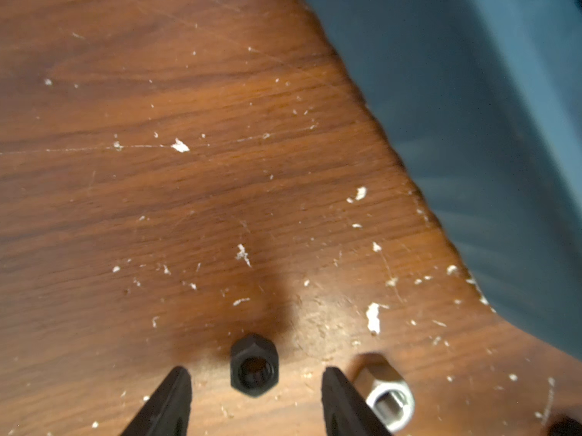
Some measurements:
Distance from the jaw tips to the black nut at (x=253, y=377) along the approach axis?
0.9 centimetres.
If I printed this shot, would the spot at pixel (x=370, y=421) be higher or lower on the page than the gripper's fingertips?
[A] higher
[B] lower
B
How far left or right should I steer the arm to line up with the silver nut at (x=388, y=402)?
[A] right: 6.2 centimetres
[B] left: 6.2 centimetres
A
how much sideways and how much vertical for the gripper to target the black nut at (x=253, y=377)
Right: 0.0 centimetres, down: 1.6 centimetres.
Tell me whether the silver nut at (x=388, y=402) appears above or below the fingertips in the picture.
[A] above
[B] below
B
